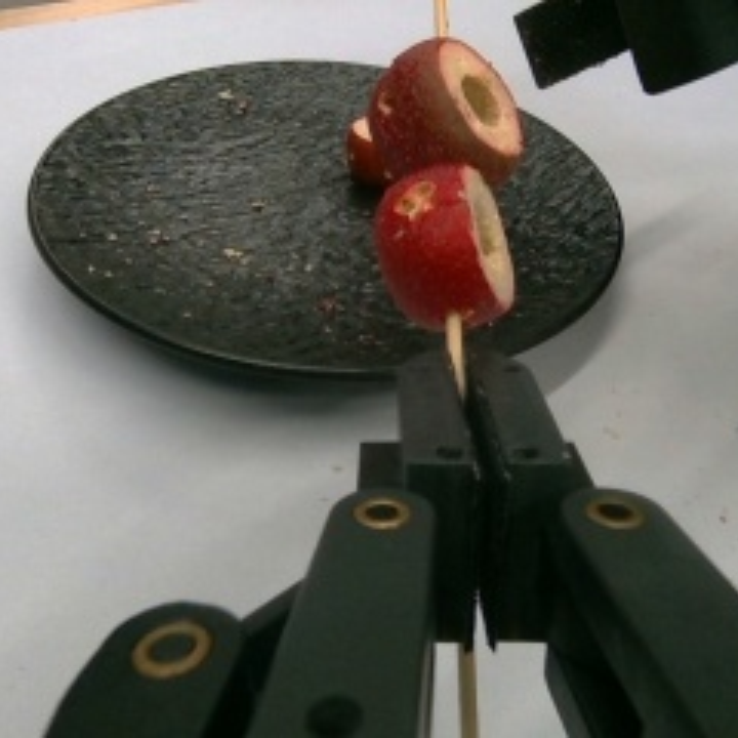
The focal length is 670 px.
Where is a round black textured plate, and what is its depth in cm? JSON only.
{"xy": [201, 213], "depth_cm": 23.8}
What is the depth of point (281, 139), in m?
0.28
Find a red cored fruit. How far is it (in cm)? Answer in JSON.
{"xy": [441, 241], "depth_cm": 10.1}
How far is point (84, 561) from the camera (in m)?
0.15
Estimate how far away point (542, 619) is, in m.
0.08
